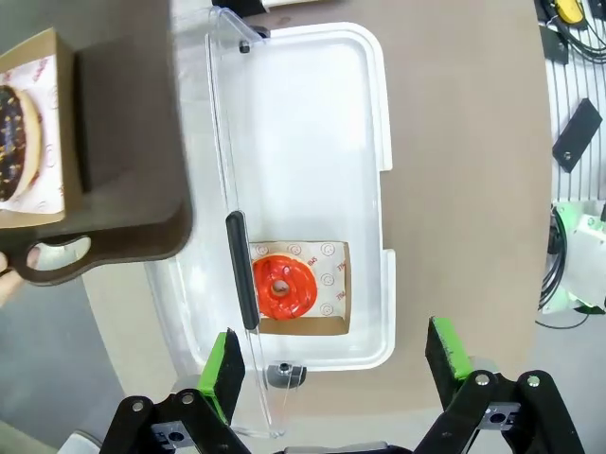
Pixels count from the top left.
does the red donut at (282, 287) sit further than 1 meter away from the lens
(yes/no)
No
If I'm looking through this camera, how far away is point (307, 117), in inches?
I'd say 15.7 inches.
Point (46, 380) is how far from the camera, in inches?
74.4 inches or so.
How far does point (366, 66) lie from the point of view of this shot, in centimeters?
Estimated at 36.5 centimeters.
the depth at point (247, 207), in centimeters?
Roughly 43.7 centimeters.
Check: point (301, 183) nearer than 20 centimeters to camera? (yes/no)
No
